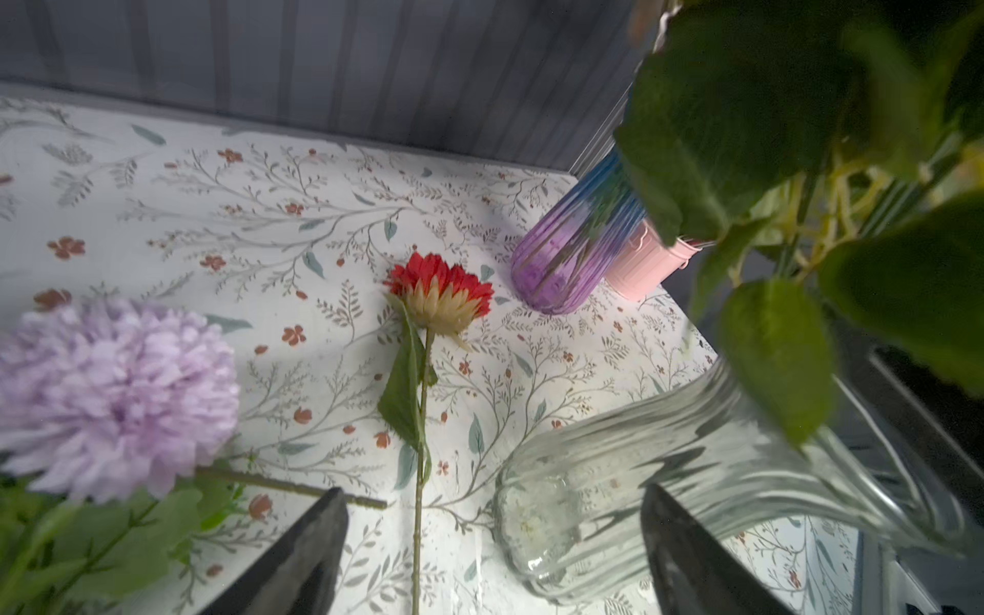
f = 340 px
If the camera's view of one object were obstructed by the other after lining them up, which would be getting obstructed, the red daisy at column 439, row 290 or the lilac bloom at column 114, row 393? The red daisy.
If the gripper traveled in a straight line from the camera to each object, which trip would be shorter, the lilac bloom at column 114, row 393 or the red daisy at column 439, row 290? The lilac bloom.
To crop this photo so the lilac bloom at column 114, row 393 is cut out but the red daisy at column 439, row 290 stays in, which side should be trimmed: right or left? Left.
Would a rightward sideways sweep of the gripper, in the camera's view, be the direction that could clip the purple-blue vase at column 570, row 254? Yes.
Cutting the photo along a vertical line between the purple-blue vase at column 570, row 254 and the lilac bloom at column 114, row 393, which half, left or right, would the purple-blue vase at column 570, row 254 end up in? Right.
